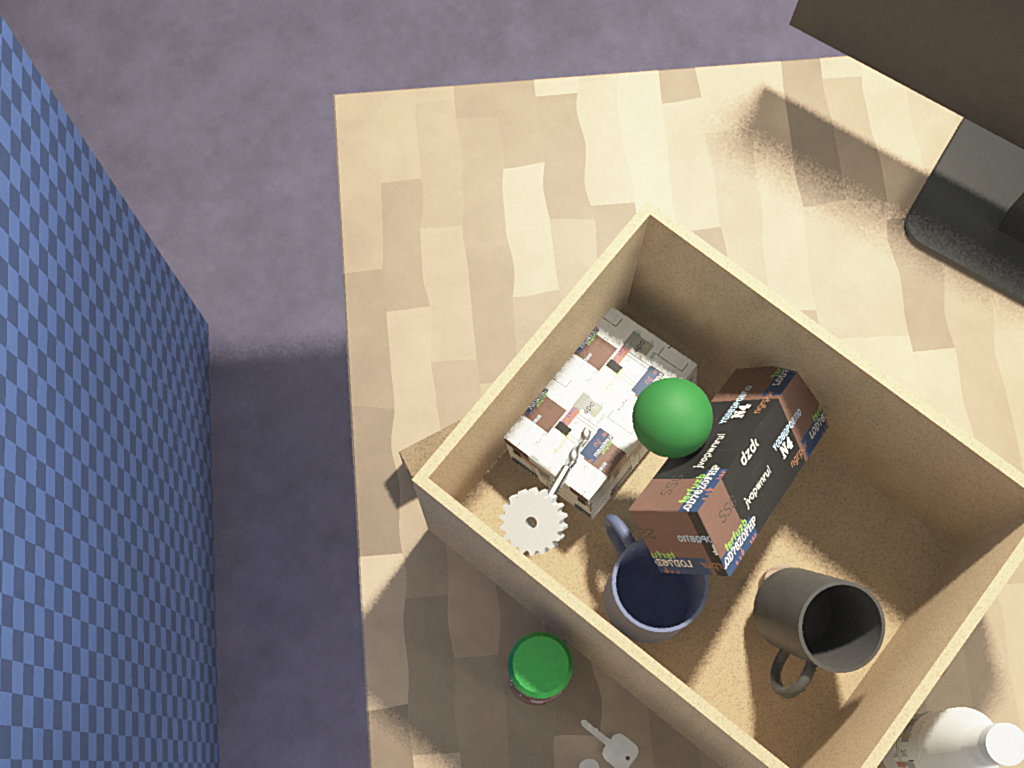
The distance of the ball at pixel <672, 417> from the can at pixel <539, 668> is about 228 mm.
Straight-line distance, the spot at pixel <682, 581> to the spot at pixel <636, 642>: 70 mm.
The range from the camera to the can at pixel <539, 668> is 1078 mm.
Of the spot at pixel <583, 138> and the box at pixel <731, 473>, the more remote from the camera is the spot at pixel <583, 138>.
